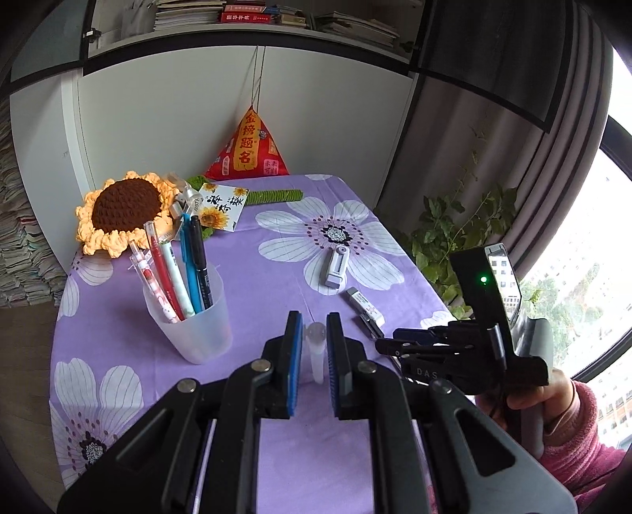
Tell me the depth offset from the point at (x=352, y=314) to the point at (x=321, y=161). Use inches. Leave out the unit. 18.4
